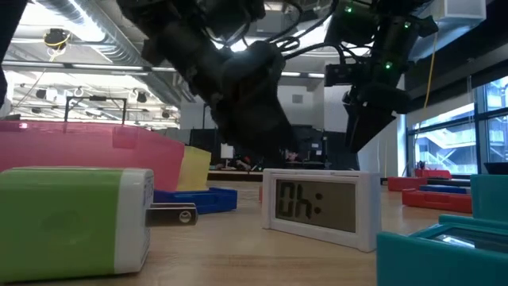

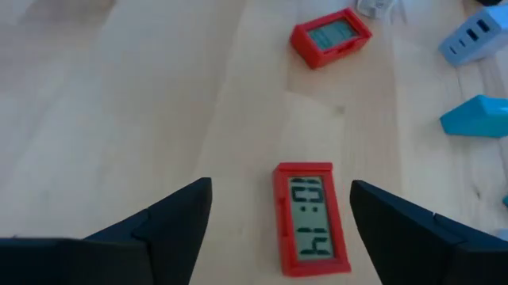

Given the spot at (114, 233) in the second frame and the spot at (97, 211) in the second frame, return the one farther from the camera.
the spot at (97, 211) in the second frame
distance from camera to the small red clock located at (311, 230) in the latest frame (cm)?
14.4cm
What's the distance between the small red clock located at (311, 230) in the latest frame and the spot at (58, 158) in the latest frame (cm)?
14.8cm
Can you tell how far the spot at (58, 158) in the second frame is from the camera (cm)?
14.3cm
